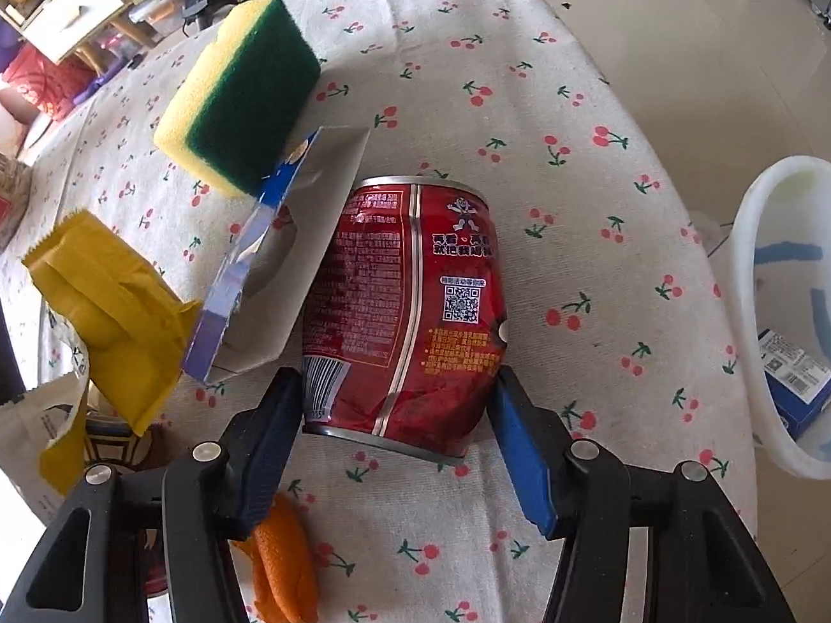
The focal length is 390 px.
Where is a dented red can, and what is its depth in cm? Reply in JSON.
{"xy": [413, 312], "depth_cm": 10.6}
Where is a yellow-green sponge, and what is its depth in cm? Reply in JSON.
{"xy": [241, 108], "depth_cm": 15.0}
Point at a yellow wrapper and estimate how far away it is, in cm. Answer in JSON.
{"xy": [107, 312], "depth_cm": 11.7}
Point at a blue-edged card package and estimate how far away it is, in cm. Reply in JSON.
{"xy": [279, 261], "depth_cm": 10.9}
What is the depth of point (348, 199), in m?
0.119
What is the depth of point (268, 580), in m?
0.114
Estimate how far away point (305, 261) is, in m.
0.110
